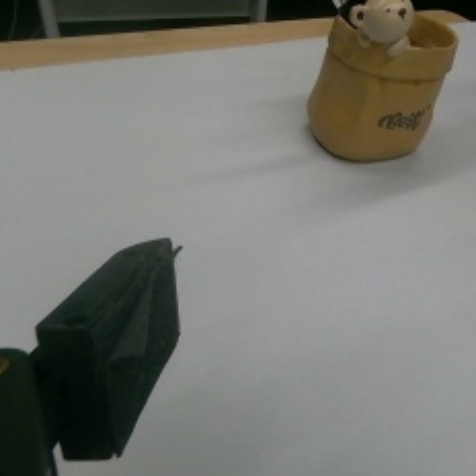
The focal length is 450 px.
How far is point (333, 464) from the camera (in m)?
0.159
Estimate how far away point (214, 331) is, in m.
0.192
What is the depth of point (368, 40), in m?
0.245
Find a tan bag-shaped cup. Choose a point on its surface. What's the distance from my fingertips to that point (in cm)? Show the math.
Where the fingertips would meet: at (334, 272), depth ~ 11.2 cm
Tan bag-shaped cup: at (374, 97), depth ~ 26.6 cm
Ahead = object depth - fingertip depth = 26.6 - 11.2 = 15.4 cm
Right of the fingertips ~ 3.9 cm
Down from the fingertips ~ -9.6 cm
Distance = sqrt(ahead**2 + right**2 + down**2) = sqrt(15.4**2 + 3.9**2 + (-9.6)**2) = 18.6 cm
